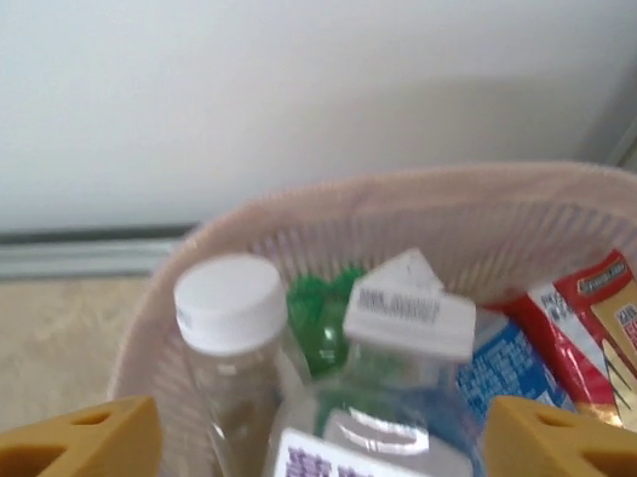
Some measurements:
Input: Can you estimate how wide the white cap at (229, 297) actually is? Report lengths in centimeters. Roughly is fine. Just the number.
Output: 4
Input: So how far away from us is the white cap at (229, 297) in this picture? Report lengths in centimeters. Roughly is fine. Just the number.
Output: 17
